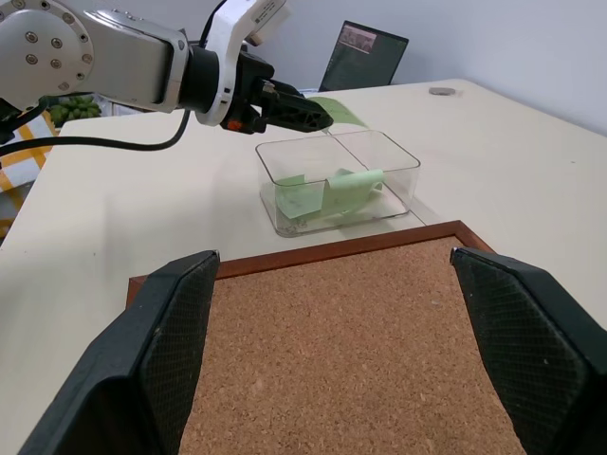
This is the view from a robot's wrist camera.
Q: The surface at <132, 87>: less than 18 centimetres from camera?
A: nope
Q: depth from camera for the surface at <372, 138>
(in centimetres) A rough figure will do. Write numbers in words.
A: forty-four centimetres
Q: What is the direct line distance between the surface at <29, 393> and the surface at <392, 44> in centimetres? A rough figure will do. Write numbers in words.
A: one hundred one centimetres
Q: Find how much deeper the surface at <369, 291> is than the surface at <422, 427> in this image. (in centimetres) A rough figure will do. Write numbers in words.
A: eight centimetres
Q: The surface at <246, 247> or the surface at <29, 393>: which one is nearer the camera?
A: the surface at <29, 393>
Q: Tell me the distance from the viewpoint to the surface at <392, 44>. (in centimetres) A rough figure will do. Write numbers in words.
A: ninety-five centimetres
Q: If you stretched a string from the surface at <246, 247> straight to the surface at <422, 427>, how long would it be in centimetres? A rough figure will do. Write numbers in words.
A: twenty centimetres
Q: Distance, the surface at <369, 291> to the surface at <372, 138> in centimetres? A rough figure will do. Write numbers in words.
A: twenty-two centimetres
